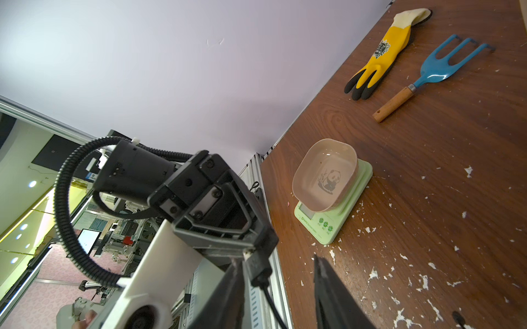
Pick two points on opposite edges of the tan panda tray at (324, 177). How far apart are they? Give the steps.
Real size: about 14.5 cm
Edge pixels: (307, 207), (345, 143)
Size in pixels = sqrt((345 - 307)^2 + (207 - 143)^2) = 74 px
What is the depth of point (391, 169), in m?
0.346
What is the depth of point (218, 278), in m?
0.632
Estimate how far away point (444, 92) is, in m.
0.331
